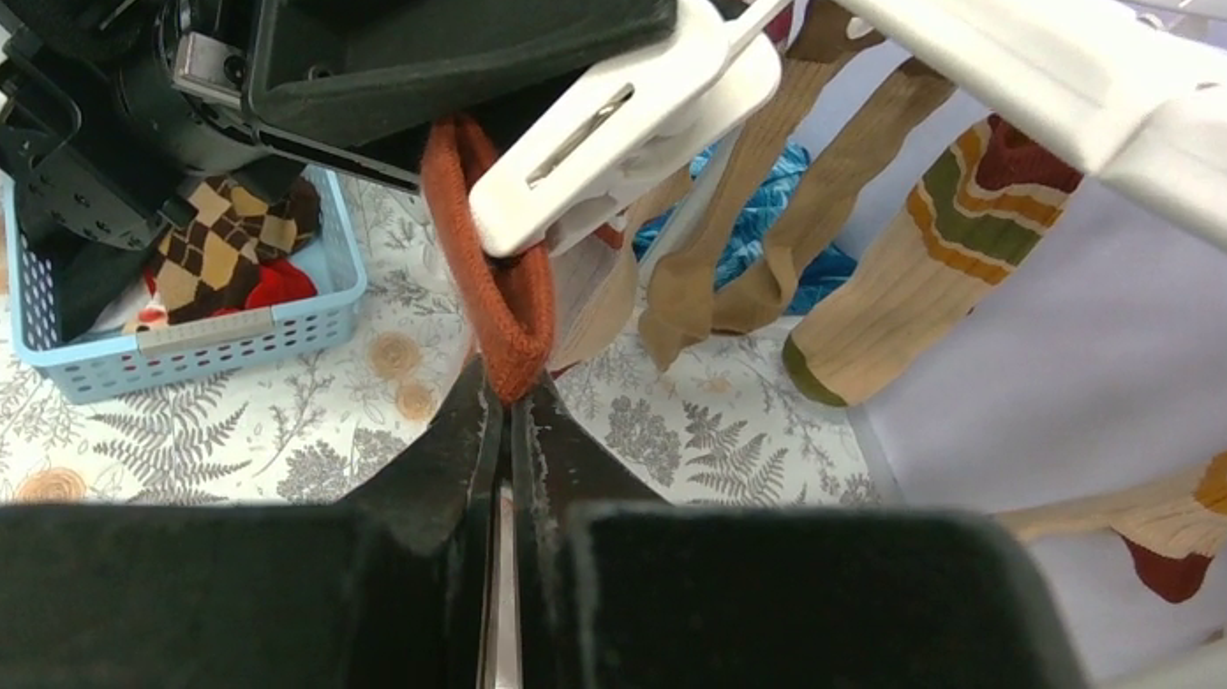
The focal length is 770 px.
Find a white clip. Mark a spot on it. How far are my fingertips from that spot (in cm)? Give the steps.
Where the fingertips would meet: at (509, 369), depth ≈ 14.9 cm
White clip: at (658, 99), depth ≈ 10.7 cm
Ahead = object depth − fingertip depth = 10.7 − 14.9 = -4.2 cm
Right of the fingertips ≈ 2.1 cm
Down from the fingertips ≈ -4.3 cm
Straight-line distance = √(ahead² + right² + down²) = √((-4.2)² + 2.1² + (-4.3)²) = 6.4 cm
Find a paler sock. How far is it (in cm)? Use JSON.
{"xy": [986, 203], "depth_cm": 39.8}
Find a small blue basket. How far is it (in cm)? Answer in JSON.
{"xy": [108, 363], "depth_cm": 47.1}
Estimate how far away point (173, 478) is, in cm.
49.4
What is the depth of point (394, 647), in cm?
4.0
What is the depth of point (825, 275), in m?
0.66
